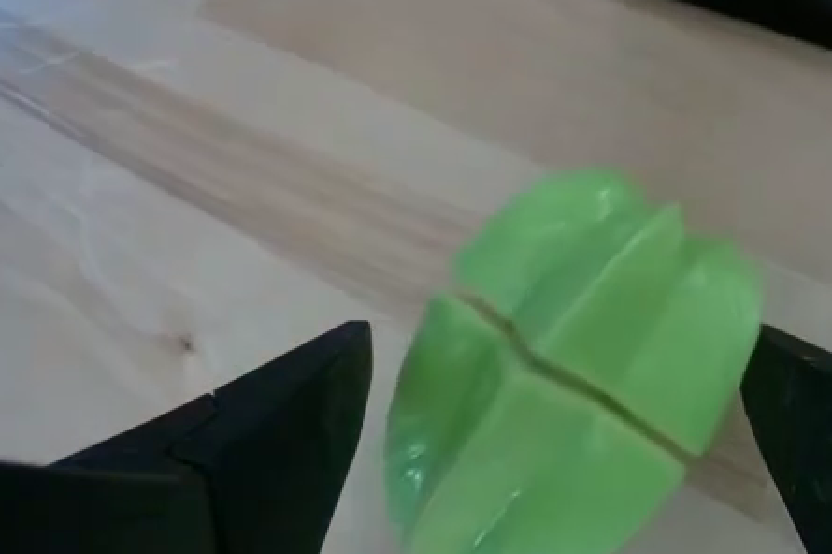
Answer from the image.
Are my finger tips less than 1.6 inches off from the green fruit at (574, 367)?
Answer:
yes
